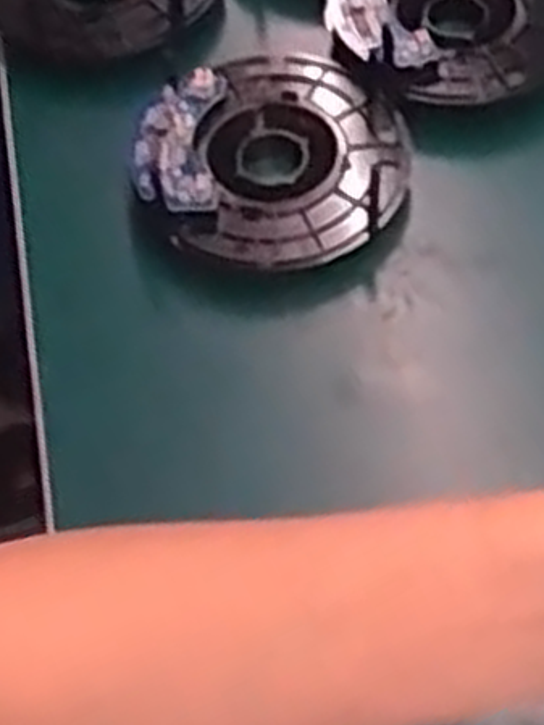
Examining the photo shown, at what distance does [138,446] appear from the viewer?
0.449 metres

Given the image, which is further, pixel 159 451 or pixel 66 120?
pixel 66 120

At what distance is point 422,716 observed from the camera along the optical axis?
0.321m

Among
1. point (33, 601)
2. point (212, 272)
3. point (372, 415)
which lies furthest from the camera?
point (212, 272)

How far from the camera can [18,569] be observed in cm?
35.7

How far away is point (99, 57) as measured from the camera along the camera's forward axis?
0.518m

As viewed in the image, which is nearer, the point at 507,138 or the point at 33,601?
the point at 33,601

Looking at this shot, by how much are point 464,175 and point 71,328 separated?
0.160 metres

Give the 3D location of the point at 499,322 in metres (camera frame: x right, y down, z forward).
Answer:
(0.081, -0.014, 0.459)

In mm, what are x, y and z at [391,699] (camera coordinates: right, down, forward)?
(29, 81, 321)

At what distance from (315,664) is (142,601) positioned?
1.91 inches

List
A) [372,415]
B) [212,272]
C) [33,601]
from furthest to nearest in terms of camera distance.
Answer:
1. [212,272]
2. [372,415]
3. [33,601]

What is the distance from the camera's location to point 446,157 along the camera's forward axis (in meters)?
0.498

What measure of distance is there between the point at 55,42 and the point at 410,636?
311mm

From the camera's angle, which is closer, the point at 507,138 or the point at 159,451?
the point at 159,451

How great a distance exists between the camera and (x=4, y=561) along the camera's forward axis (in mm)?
361

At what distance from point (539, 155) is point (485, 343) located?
0.086 meters

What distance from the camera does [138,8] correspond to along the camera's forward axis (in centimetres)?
52.7

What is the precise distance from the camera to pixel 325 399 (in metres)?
0.440

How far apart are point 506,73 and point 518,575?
25.4 cm

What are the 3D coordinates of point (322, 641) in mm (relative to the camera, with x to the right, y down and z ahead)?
(12, 67, 320)

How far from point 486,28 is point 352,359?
6.38 inches

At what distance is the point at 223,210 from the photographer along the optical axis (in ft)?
1.536
